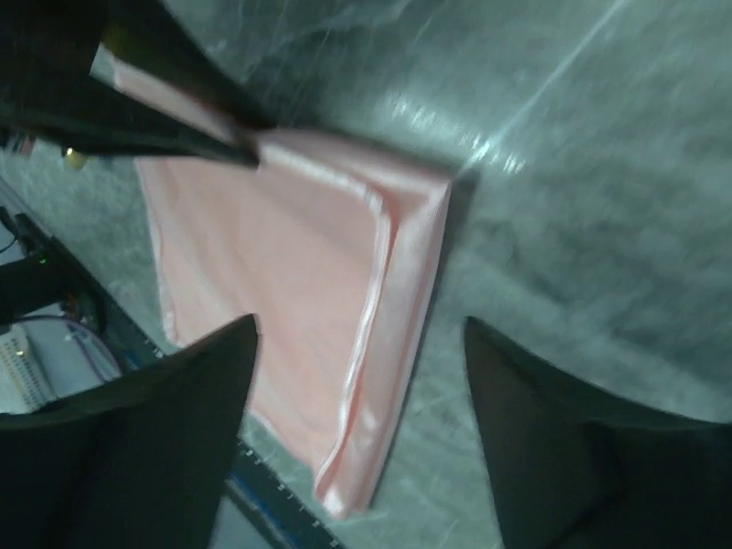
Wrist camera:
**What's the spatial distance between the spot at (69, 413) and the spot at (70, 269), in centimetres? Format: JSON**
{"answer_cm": 53.8}

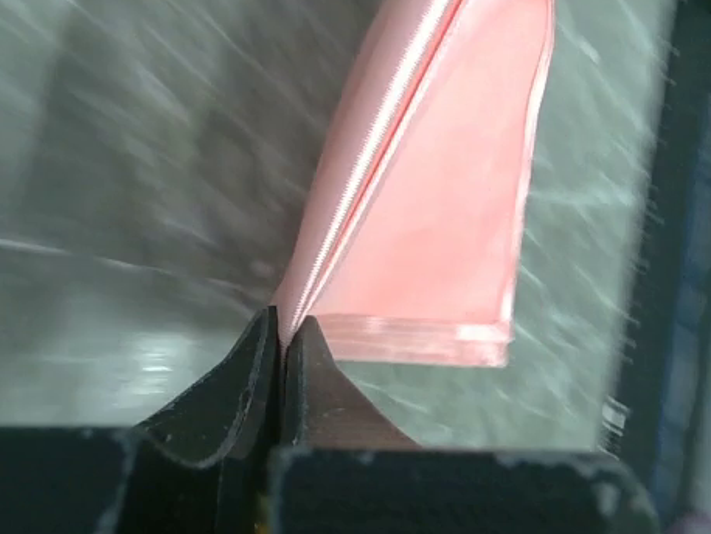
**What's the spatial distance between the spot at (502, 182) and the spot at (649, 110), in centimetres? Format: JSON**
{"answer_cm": 15.4}

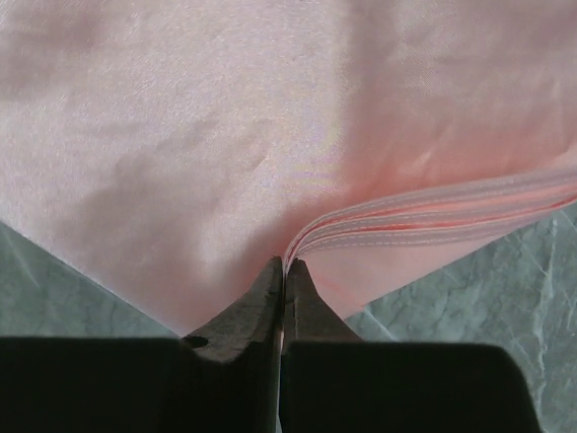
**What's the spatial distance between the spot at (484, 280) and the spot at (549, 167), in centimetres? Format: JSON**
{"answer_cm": 6.1}

